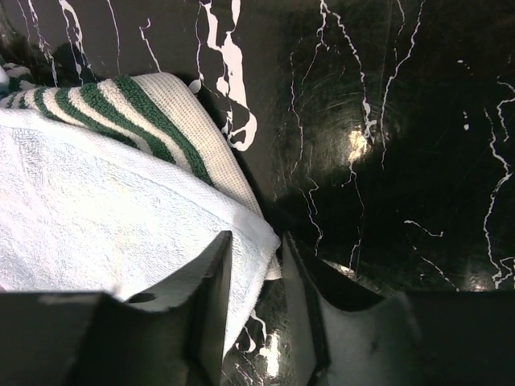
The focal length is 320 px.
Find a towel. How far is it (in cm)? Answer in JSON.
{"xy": [150, 112], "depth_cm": 15.3}
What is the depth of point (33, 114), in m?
0.167
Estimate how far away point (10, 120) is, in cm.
17.1
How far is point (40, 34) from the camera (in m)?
0.233
